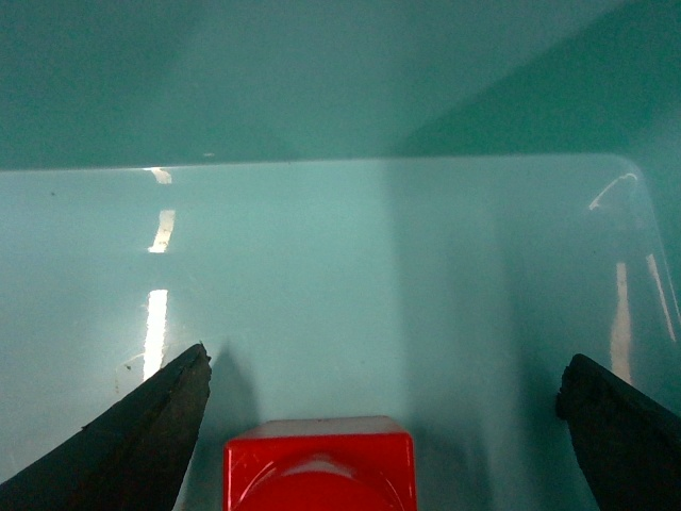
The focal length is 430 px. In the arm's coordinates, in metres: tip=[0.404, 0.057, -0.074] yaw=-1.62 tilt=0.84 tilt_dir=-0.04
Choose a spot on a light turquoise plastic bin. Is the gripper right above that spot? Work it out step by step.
Light turquoise plastic bin: at (396, 204)
Going straight down, the gripper lands at: (384, 364)
Error right in the image ≈ 0.003 m
Error up in the image ≈ 0.044 m
Image right, in the arm's axes = (cos(yaw), sin(yaw)) = (cos(-1.62), sin(-1.62)) = (-0.049, -0.999)
Image up, in the arm's axes = (-sin(yaw), cos(yaw)) = (0.999, -0.049)
Move = error right × image right + error up × image up = 0.003 × (-0.049, -0.999) + 0.044 × (0.999, -0.049) = (0.044, -0.005) m
Target = tip + move = (0.404, 0.057) + (0.044, -0.005) = (0.448, 0.052) m
Length of the move = √(0.044² + (-0.005)²) = 0.044 m
Lined up (within 0.02 m)? 0.044 ≥ 0.02, so no
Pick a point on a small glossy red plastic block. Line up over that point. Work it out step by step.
Small glossy red plastic block: at (330, 463)
Going straight down, the gripper lands at: (384, 364)
Error right in the image ≈ -0.011 m
Error up in the image ≈ -0.019 m
Image right, in the arm's axes = (cos(yaw), sin(yaw)) = (cos(-1.62), sin(-1.62)) = (-0.049, -0.999)
Image up, in the arm's axes = (-sin(yaw), cos(yaw)) = (0.999, -0.049)
Move = error right × image right + error up × image up = -0.011 × (-0.049, -0.999) + (-0.019) × (0.999, -0.049) = (-0.018, 0.012) m
Target = tip + move = (0.404, 0.057) + (-0.018, 0.012) = (0.386, 0.069) m
Length of the move = √((-0.018)² + 0.012²) = 0.022 m
Lined up before moving (within 0.02 m)? 0.022 ≥ 0.02, so no
